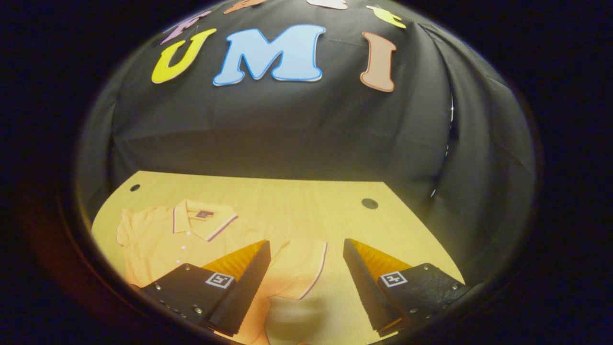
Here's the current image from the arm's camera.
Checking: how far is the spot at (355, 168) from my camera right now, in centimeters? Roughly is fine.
54
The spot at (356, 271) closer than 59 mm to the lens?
No
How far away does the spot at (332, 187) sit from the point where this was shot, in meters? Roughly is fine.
0.49
